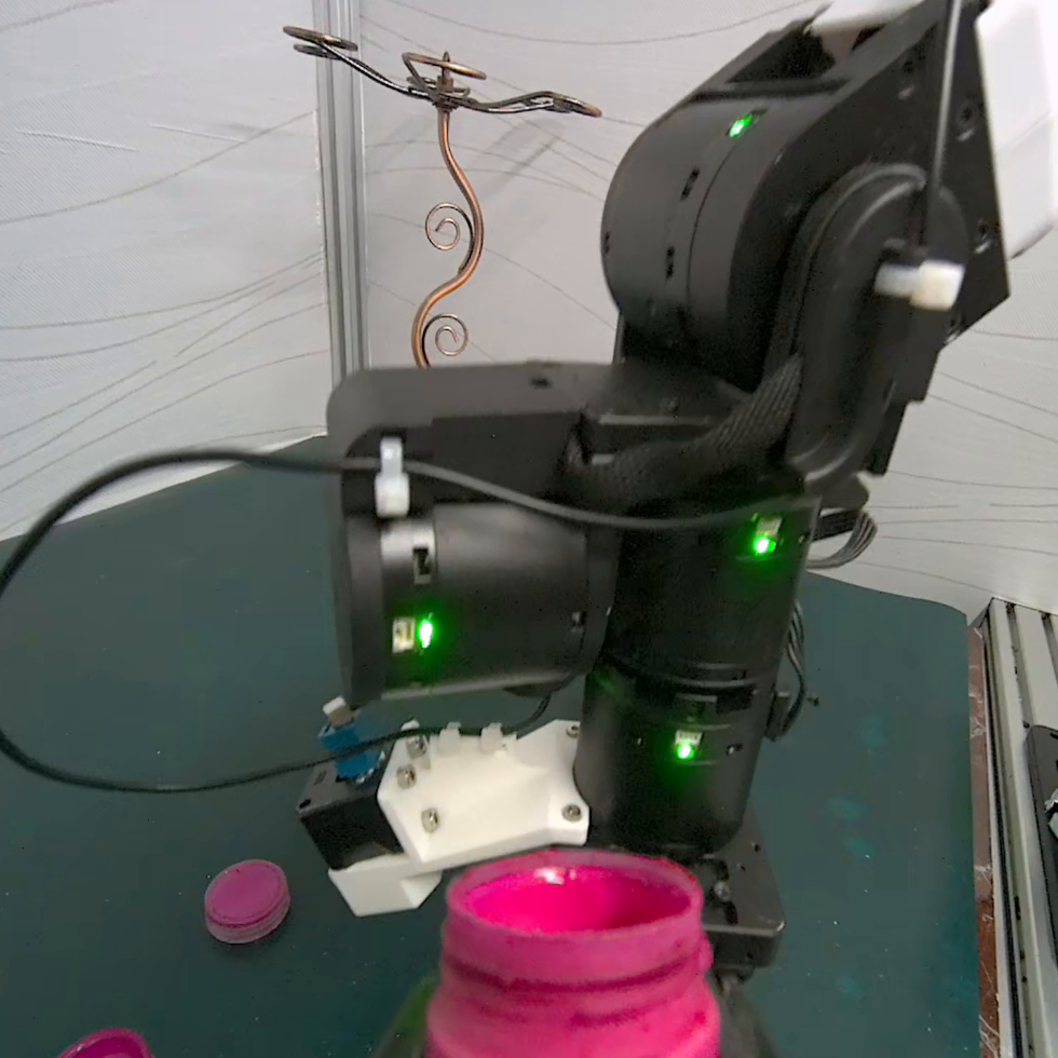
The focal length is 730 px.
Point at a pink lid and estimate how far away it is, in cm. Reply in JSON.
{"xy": [247, 893], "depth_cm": 31.5}
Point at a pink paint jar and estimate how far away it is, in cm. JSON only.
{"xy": [571, 1023], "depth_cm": 7.2}
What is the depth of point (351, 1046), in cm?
27.6
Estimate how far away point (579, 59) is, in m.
0.643
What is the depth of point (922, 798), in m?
0.432
